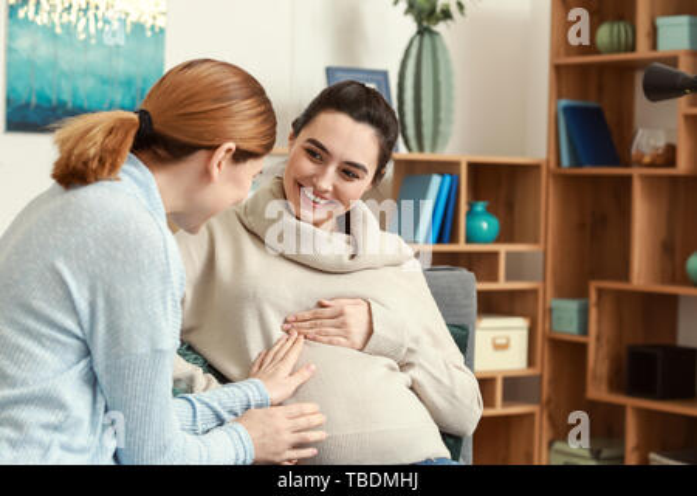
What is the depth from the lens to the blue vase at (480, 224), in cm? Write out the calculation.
Edge pixels: (482, 200), (482, 243)
Real size across the view ≈ 14.9 cm
Size in pixels = 243 - 200 = 43 px
Focal length ≈ 1020 px
Depth = focal length * real size / size in pixels = 1020 * 14.9 / 43 = 353.4 cm
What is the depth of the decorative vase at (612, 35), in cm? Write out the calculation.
Edge pixels: (594, 37), (634, 37)
Real size across the view ≈ 13.5 cm
Size in pixels = 634 - 594 = 40 px
Depth = focal length * real size / size in pixels = 1020 * 13.5 / 40 = 344.2 cm
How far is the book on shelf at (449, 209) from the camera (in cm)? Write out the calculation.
Edge pixels: (458, 175), (443, 243)
Real size across the view ≈ 23.5 cm
Size in pixels = sqrt((458 - 443)^2 + (243 - 175)^2) = 70 px
Depth = focal length * real size / size in pixels = 1020 * 23.5 / 70 = 342.4 cm
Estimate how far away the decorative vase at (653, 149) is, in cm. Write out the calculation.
Edge pixels: (630, 148), (675, 148)
Real size across the view ≈ 14.8 cm
Size in pixels = 675 - 630 = 45 px
Depth = focal length * real size / size in pixels = 1020 * 14.8 / 45 = 335.5 cm
